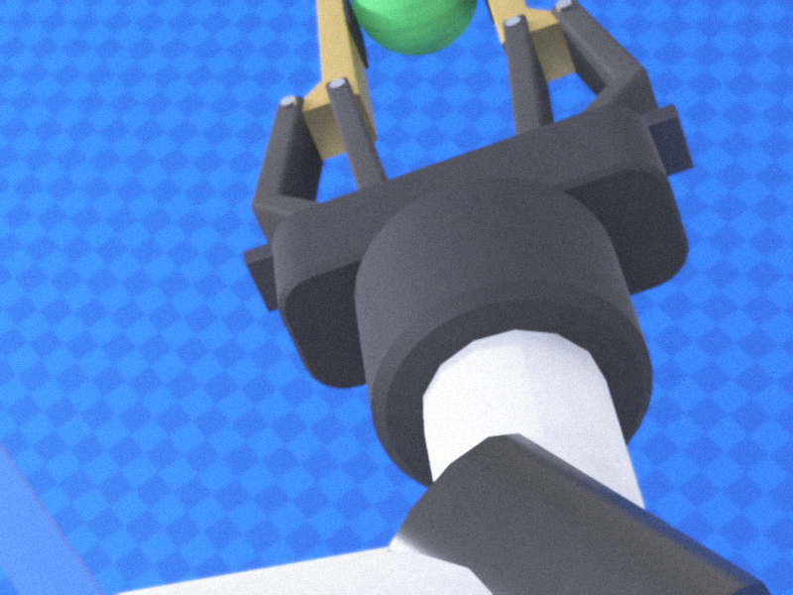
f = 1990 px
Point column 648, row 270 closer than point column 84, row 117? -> yes
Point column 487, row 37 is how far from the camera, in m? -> about 2.01 m
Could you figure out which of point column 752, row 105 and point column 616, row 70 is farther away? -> point column 752, row 105
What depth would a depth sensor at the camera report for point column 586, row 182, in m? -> about 0.48 m
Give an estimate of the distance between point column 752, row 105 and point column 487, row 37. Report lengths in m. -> about 0.28 m
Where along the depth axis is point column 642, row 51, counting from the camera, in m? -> about 1.96 m
